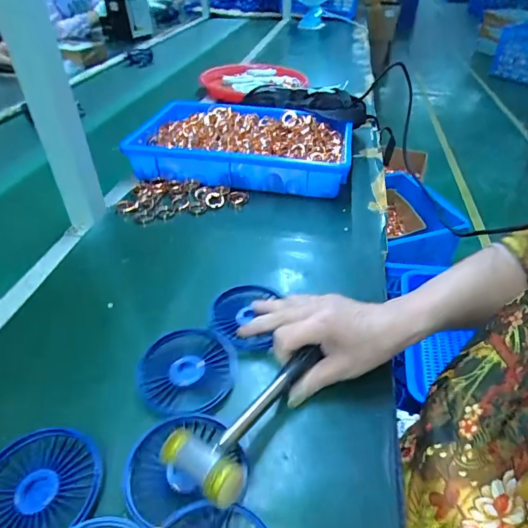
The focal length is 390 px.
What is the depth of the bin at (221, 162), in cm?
68.4
